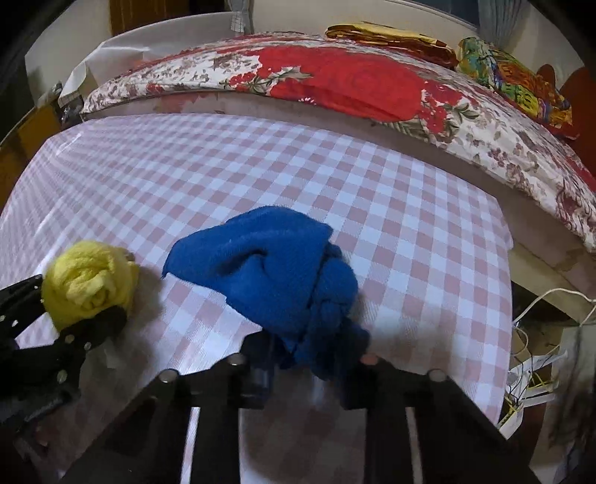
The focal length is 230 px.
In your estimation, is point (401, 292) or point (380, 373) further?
point (401, 292)

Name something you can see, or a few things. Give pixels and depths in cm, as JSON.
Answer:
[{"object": "blue cloth", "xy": [268, 268], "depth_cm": 10.1}]

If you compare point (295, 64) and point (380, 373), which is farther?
point (295, 64)

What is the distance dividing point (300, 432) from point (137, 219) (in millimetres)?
222

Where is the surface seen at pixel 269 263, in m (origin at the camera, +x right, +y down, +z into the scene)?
(-0.014, 0.003, 0.102)

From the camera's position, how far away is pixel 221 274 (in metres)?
0.117

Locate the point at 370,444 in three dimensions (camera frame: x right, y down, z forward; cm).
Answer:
(1.8, 4.9, 4.2)

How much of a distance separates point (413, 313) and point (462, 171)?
0.212m

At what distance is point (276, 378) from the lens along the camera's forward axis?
0.372 ft

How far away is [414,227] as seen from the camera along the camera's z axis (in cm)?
16.9

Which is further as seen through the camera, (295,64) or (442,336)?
(295,64)

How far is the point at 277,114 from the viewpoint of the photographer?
0.276 m

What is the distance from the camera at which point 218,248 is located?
11.7 cm

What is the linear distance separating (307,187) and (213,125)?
19.7 centimetres

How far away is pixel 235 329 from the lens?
12.8 cm

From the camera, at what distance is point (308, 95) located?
24.6 centimetres

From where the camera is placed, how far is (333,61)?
23.6cm

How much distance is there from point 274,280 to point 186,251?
0.073m
